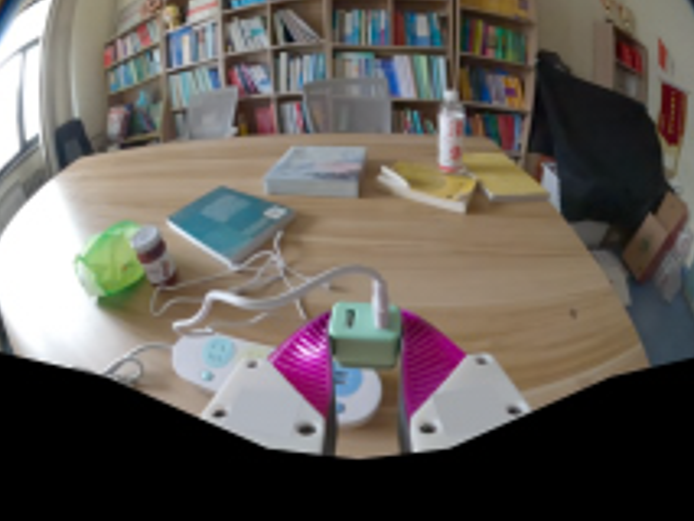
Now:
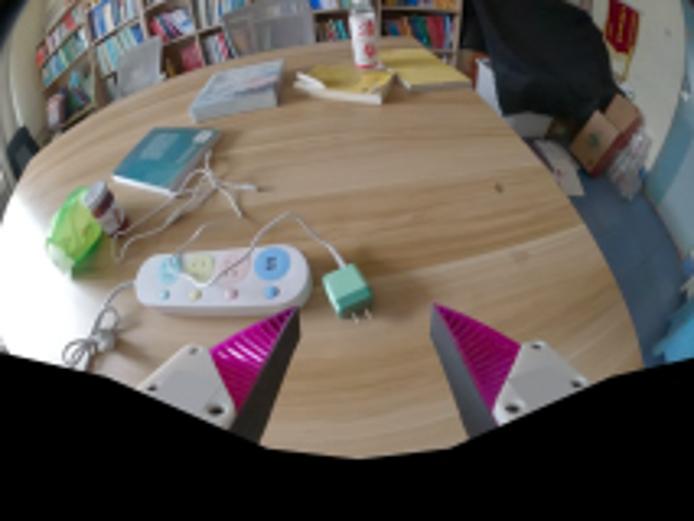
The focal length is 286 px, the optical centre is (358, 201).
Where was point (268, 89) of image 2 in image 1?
[351, 178]
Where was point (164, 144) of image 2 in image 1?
[231, 208]
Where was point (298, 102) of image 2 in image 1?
[379, 197]
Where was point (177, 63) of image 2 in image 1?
[250, 121]
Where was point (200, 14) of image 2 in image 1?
[280, 76]
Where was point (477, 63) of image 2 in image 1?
[542, 167]
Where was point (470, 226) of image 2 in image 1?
[545, 354]
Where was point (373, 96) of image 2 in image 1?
[457, 203]
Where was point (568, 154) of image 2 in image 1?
[620, 262]
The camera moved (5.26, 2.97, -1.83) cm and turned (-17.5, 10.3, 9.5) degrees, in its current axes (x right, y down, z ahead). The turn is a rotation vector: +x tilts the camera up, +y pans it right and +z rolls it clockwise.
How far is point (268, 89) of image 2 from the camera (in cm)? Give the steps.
Same point in image 1: (351, 178)
Lens distortion: too large to triangulate
Estimated depth ≈ 56.4 cm
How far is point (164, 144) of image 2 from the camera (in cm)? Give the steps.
Same point in image 1: (231, 208)
Lens distortion: too large to triangulate
Estimated depth ≈ 49.0 cm
